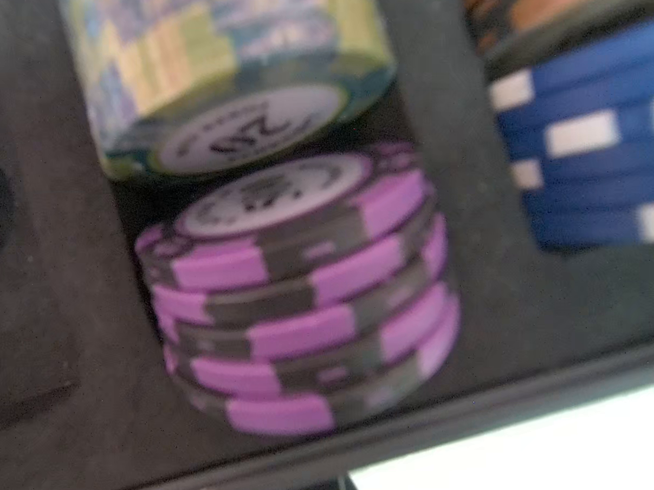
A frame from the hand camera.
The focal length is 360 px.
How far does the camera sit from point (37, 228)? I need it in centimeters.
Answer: Roughly 7.6 centimeters from the viewpoint.
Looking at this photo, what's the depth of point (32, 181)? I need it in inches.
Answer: Somewhere near 2.9 inches.
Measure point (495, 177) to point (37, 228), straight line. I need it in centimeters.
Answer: Straight line: 10.4 centimeters.
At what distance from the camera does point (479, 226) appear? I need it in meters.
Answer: 0.084 meters or so.
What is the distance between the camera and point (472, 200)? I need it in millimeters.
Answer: I'd say 84 millimeters.
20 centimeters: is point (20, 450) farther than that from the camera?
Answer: no
